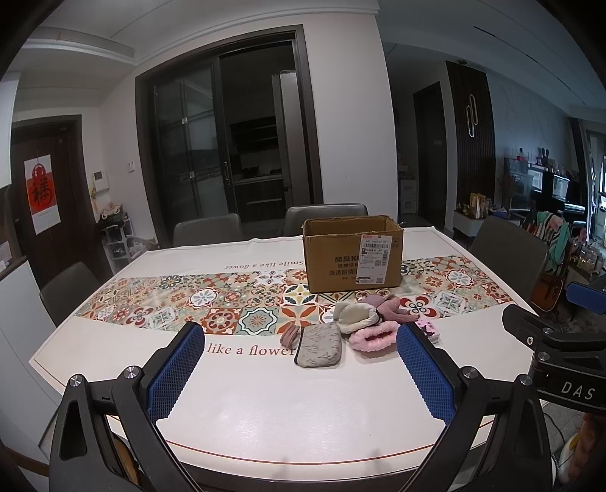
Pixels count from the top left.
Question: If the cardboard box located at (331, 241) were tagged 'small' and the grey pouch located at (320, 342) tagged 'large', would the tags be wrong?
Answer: yes

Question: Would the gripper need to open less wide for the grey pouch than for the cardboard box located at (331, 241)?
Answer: yes

